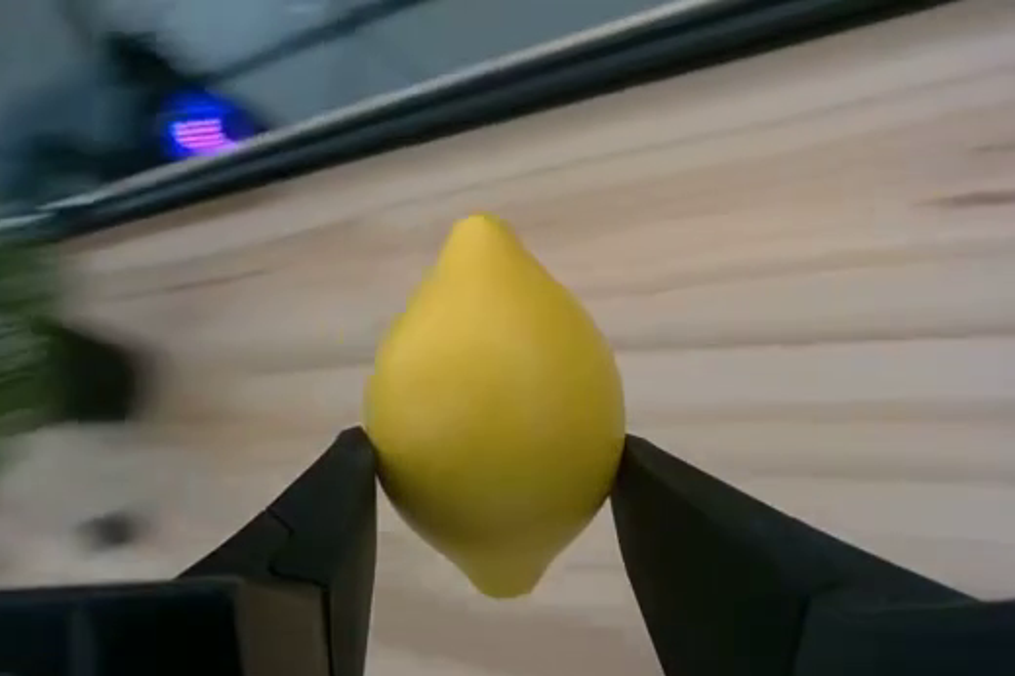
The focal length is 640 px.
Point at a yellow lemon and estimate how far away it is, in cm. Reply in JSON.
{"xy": [494, 401], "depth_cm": 9.2}
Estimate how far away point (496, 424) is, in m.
0.092
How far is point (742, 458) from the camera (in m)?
0.252
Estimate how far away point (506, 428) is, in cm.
9.2
